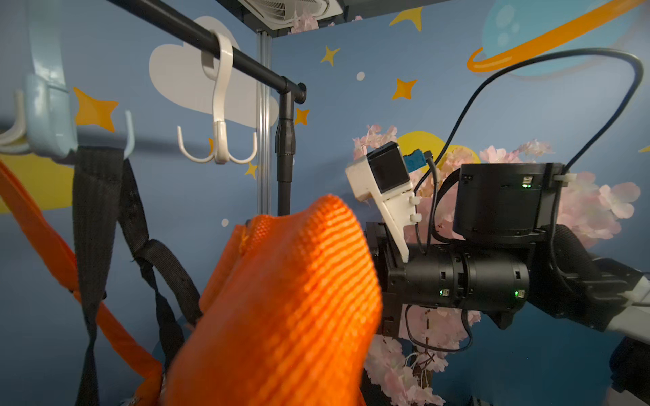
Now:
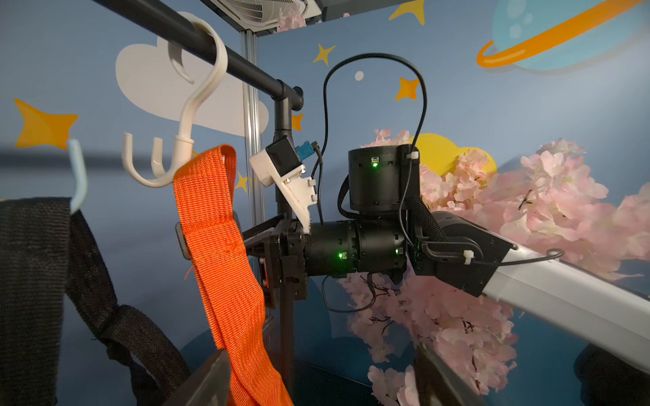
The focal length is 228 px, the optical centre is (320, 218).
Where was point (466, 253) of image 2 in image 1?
moved
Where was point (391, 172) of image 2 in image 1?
moved
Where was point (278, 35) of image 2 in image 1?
[291, 37]
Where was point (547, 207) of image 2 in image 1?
hidden
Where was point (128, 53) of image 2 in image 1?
[158, 52]
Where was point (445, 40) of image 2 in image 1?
[438, 45]
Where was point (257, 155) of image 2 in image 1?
moved
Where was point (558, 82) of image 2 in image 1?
[540, 87]
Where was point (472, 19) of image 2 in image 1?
[464, 26]
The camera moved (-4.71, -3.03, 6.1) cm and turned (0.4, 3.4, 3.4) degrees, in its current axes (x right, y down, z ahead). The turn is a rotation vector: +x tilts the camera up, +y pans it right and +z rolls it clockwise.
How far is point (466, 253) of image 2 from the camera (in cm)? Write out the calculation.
Match in image 1: it moved, so can't triangulate
Estimated depth ≈ 20.3 cm
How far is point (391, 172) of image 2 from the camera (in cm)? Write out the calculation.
Match in image 1: it moved, so can't triangulate
Estimated depth ≈ 21.5 cm
